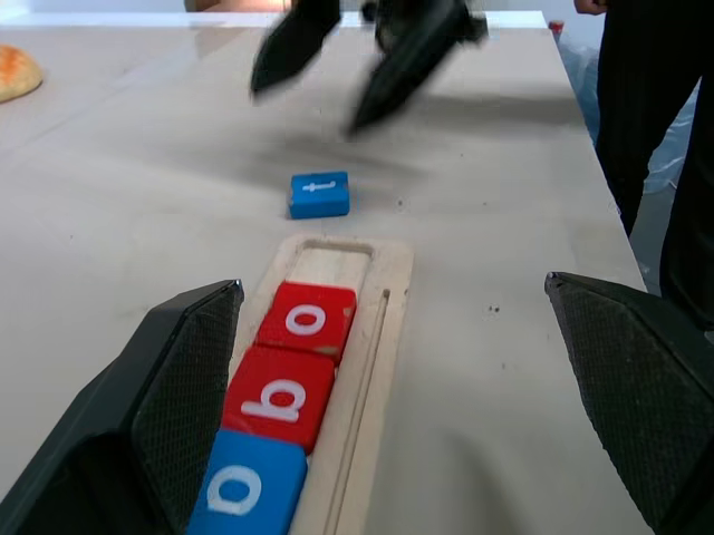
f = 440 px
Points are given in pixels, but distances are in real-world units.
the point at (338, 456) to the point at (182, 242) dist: 5.5 inches
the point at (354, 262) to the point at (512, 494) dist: 4.5 inches
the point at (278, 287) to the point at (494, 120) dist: 8.4 inches
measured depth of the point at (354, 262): 8.0 inches
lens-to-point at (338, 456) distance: 5.0 inches
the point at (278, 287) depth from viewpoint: 7.3 inches
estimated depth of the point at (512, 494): 4.9 inches
